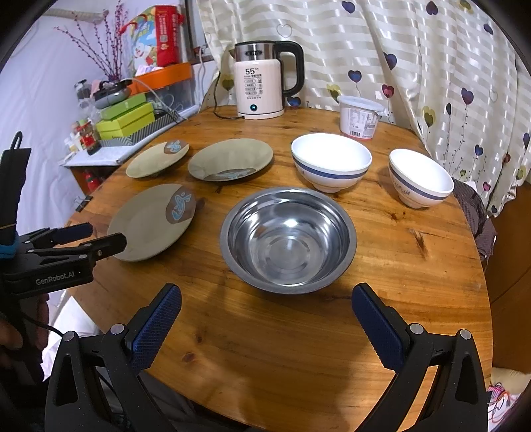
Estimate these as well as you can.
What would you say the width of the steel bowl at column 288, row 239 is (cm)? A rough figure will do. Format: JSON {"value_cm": 13}
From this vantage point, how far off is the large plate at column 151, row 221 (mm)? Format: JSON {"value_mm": 265}
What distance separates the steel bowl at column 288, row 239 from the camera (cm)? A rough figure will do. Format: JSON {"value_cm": 23}
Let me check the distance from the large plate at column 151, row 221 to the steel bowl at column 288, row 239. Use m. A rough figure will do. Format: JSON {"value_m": 0.20}
